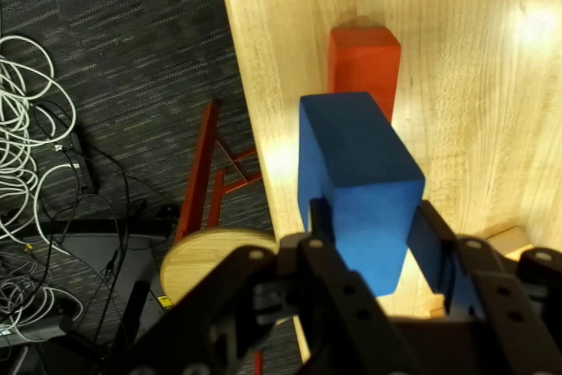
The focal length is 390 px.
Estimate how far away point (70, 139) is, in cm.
134.5
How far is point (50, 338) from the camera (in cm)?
192.3
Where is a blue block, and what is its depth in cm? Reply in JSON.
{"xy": [359, 170], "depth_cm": 15.1}
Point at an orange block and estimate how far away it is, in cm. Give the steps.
Pixel: (364, 58)
Opposite edges: (328, 69), (397, 75)
Apparent size = sqrt((397 - 328)^2 + (75 - 69)^2) = 69 px
Physical size ≈ 3.9 cm
Depth = focal length * physical size / apparent size = 390 * 3.9 / 69 = 22.0 cm
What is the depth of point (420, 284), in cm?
39.0
